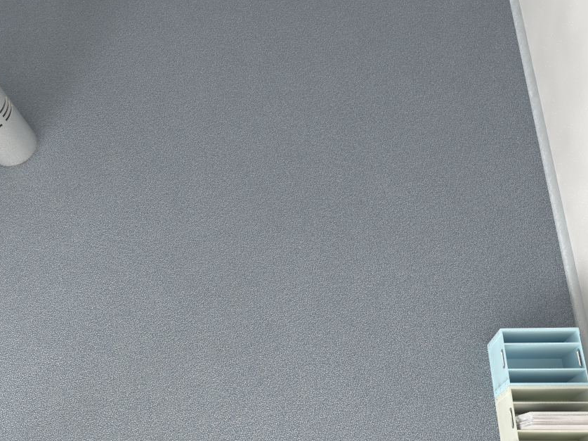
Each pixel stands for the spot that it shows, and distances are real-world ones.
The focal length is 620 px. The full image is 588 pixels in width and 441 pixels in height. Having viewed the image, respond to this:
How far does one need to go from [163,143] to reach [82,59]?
2.16 ft

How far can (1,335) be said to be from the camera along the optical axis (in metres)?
2.33

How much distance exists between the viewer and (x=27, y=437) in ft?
7.05

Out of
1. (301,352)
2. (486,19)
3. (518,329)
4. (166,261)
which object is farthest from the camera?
(486,19)

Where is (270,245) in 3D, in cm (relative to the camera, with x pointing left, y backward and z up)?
(9, -244, -10)

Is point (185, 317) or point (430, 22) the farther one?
point (430, 22)

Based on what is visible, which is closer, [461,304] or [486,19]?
[461,304]

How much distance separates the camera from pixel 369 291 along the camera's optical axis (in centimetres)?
232

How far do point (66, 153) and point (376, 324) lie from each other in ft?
4.97

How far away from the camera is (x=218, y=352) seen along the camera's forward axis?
7.39 ft

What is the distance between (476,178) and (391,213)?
376 millimetres

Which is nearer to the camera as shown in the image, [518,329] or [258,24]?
[518,329]

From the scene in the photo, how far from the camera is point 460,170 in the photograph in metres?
2.54

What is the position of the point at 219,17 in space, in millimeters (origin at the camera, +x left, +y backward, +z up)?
(359, -3002, 973)

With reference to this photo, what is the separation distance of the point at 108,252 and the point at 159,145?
52cm

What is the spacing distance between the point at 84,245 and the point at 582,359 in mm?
1852

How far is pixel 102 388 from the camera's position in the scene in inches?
87.1

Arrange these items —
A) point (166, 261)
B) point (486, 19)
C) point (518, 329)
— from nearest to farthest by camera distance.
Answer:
point (518, 329)
point (166, 261)
point (486, 19)

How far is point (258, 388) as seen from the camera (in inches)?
86.0

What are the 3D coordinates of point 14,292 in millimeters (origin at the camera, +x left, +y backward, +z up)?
(1095, -2405, -283)

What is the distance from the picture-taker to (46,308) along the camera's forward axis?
2367 millimetres

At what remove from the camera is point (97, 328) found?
232cm

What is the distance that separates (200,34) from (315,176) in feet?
3.17
